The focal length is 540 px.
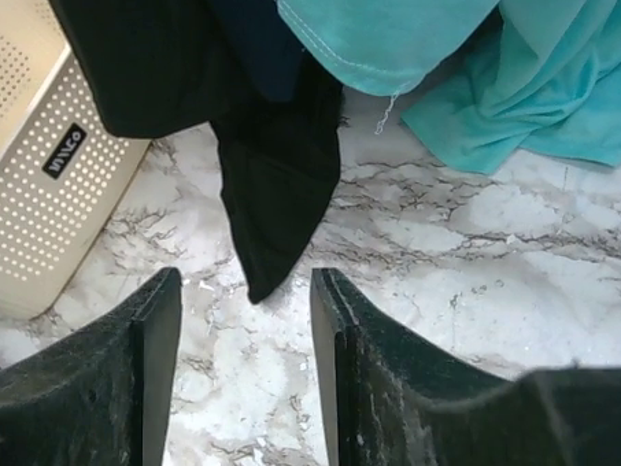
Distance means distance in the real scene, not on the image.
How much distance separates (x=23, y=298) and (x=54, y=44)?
0.365 metres

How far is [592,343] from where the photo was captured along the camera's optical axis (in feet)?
1.270

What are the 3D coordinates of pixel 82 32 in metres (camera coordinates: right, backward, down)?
(-0.143, -0.324, -0.127)

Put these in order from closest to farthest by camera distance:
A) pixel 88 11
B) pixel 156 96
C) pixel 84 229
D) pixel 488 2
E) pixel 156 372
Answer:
pixel 156 372 → pixel 488 2 → pixel 88 11 → pixel 156 96 → pixel 84 229

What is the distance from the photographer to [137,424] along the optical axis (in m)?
0.091

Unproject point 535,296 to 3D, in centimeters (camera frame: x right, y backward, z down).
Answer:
(16.5, -41.1, 4.7)

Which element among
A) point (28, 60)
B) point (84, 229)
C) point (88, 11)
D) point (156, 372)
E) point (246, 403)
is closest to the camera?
point (156, 372)

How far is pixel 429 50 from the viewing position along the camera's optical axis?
245 mm

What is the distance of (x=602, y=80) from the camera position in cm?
43.8

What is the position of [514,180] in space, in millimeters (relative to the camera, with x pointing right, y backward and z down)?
(167, -452, -44)

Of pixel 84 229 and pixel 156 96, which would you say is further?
pixel 84 229

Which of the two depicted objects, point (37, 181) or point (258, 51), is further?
point (37, 181)

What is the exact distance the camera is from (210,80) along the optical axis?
36.9 centimetres

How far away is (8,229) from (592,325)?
49.2 centimetres

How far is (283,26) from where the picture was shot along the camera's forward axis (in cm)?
35.3

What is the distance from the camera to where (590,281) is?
403 millimetres

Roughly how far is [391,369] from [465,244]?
0.383 metres

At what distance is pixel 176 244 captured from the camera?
0.550m

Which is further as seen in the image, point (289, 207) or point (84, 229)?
point (84, 229)

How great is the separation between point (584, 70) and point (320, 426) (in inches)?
13.45

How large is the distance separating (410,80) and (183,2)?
0.511 feet

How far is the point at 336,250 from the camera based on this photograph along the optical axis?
0.484 metres

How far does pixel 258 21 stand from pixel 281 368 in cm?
27.6
